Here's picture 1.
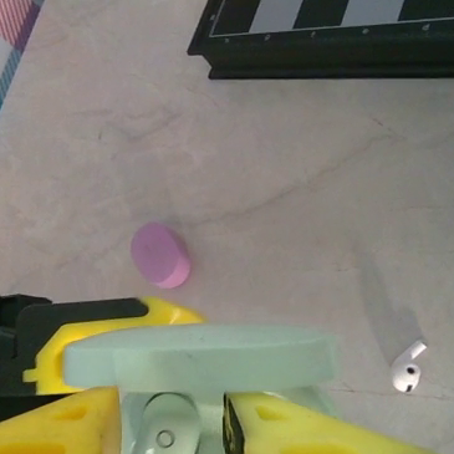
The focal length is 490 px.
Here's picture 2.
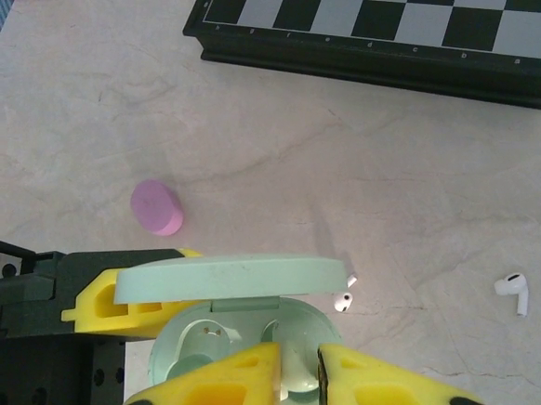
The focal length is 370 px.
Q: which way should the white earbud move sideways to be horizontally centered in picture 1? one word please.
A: Left.
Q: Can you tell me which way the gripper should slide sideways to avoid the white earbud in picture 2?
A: Left.
